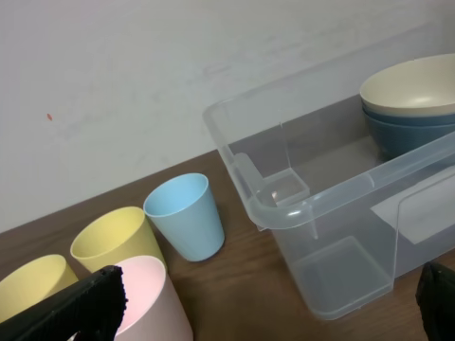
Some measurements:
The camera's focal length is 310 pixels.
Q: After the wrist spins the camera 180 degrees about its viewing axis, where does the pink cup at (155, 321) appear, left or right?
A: Right
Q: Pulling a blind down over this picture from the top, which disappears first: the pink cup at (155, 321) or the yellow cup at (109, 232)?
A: The yellow cup
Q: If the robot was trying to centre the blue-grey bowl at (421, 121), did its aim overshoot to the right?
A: No
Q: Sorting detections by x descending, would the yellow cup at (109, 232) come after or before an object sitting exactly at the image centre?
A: After
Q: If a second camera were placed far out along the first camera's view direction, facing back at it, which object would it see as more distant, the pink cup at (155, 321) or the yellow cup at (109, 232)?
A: The pink cup
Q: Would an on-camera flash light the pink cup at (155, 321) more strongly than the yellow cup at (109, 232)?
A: Yes
